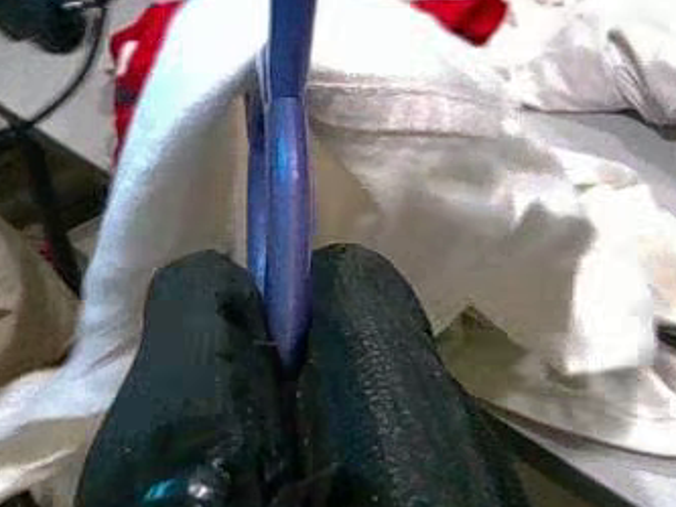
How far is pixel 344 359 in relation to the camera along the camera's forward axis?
0.072 meters

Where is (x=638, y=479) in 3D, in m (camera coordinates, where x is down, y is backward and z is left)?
(0.086, -0.334, -0.113)

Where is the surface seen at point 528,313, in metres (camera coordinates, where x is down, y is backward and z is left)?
(0.022, -0.327, -0.071)

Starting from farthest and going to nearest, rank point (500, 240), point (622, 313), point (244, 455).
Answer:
point (622, 313) > point (500, 240) > point (244, 455)

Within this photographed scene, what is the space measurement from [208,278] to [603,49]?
538 mm

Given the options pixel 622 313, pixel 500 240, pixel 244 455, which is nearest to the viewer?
pixel 244 455

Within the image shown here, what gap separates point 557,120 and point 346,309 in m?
0.517

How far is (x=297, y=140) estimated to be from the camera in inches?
3.38

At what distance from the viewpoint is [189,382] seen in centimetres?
6.5

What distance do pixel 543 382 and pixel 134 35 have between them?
43.5 cm

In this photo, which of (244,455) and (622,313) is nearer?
(244,455)

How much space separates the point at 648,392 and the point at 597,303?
0.044 meters

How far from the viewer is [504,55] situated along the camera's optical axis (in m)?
0.613

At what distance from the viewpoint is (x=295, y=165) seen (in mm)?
84

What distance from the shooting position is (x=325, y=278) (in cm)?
8.3

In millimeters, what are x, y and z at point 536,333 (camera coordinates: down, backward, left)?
(31, -341, -78)

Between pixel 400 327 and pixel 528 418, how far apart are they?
299 mm

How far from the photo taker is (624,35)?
561mm

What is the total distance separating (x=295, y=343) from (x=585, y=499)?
0.294 metres

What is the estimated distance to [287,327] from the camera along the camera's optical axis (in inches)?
3.11

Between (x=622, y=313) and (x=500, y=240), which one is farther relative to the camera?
(x=622, y=313)

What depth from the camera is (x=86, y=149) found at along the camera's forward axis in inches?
24.49
